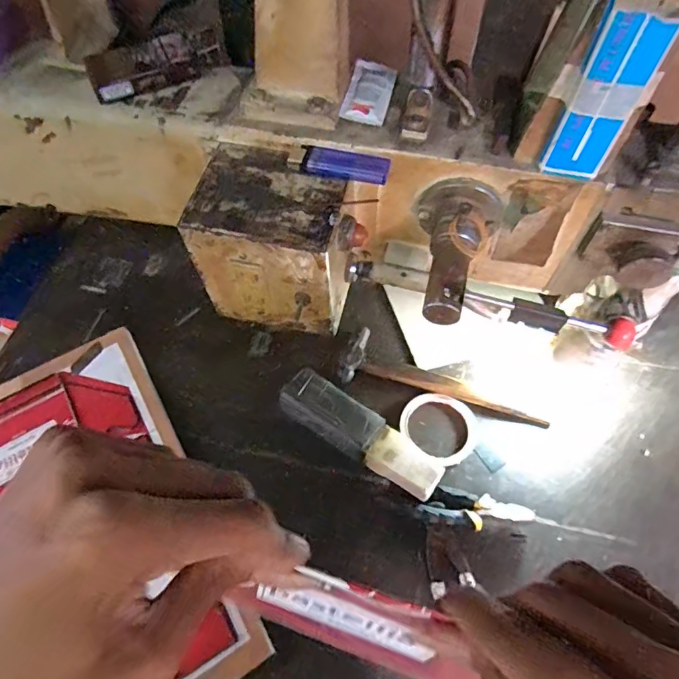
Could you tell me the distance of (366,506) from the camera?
0.559 metres

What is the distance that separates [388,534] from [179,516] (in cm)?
42.8

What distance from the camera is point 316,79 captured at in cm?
38.6

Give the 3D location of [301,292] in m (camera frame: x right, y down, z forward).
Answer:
(-0.032, -0.040, 0.412)

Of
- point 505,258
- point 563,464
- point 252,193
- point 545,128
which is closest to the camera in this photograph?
point 545,128

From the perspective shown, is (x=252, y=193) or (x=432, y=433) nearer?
(x=252, y=193)

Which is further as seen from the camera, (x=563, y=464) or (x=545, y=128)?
(x=563, y=464)

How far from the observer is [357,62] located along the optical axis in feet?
1.421

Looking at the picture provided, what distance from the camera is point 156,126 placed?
1.394 ft

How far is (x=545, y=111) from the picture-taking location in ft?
1.118

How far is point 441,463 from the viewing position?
58.6 cm

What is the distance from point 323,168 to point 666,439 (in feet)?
1.733

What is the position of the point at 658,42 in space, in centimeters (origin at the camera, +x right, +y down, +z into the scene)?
(18.0, -16.8, 27.6)

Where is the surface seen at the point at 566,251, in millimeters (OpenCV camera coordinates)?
(201, -78, 433)

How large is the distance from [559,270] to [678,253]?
92 mm

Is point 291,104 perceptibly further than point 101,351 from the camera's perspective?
No

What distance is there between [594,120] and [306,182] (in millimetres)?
208

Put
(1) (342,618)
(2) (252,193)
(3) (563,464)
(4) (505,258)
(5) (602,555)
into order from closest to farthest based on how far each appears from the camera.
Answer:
1. (1) (342,618)
2. (2) (252,193)
3. (4) (505,258)
4. (5) (602,555)
5. (3) (563,464)

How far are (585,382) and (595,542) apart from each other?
0.669ft

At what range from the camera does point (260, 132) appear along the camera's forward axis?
1.320 feet

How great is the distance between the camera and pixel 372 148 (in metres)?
0.388

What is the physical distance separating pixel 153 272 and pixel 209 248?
1.237 ft

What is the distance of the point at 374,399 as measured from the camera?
62.5 centimetres
